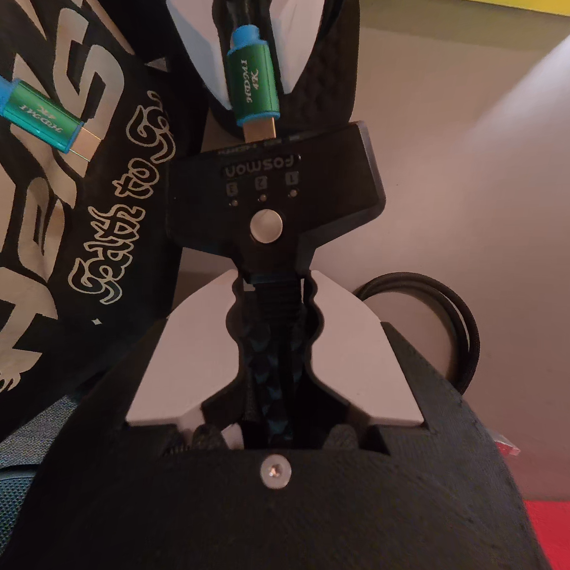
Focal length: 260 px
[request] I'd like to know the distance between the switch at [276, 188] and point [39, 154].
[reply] Roughly 0.156 metres
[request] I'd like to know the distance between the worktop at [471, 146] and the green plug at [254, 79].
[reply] Roughly 0.247 metres
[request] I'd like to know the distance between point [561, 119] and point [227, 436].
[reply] Roughly 0.428 metres
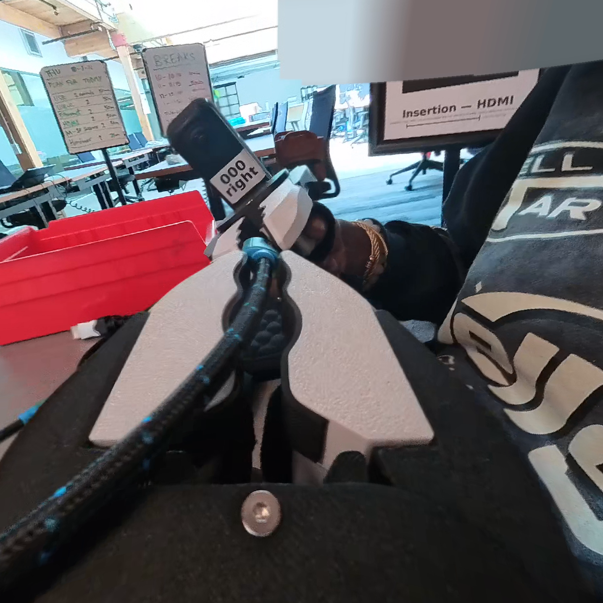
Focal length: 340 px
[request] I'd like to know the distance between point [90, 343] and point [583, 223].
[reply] Roughly 0.425 metres
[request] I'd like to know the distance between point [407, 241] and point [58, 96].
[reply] Roughly 1.557 metres
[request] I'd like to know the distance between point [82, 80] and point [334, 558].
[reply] Roughly 1.734 metres
